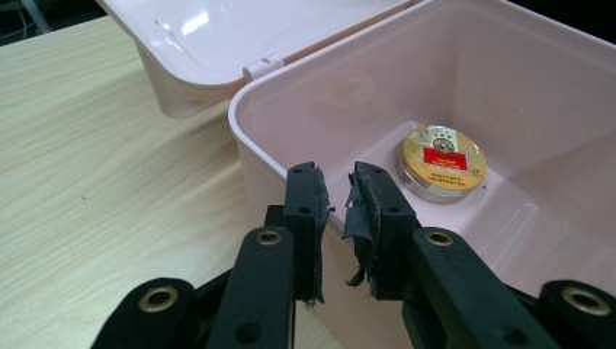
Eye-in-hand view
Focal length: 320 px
[request] Please tell me whether pixel (446, 166) or pixel (87, 61) is farther from the camera. Tell me briefly.
[reply] Looks like pixel (87, 61).
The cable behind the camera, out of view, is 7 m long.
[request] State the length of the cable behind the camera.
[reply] 7 m
[request] Compute the depth of pixel (548, 105) in camera coordinates. Tell me briefly.
[reply] Roughly 22.9 cm from the viewpoint.
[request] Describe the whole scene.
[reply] A black two-fingered gripper with worn, torn padding on its tips reaches toward an open pale pink plastic box. A small round tin with a gold and red label lies inside the box. The box stands on a light wood-grain surface, with its hinged lid open toward the upper left.
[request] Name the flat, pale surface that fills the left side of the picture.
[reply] It is a light wood-grain tabletop.
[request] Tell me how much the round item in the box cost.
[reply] The photo can't show what it cost, so I can't tell.
[request] Give me the depth of the lid at (220, 44). Tell me briefly.
[reply] I'd say 23.6 cm.
[request] what is distance of the tin at (442, 162) to the camera
Tell me briefly.
[reply] It's 26.0 cm away.
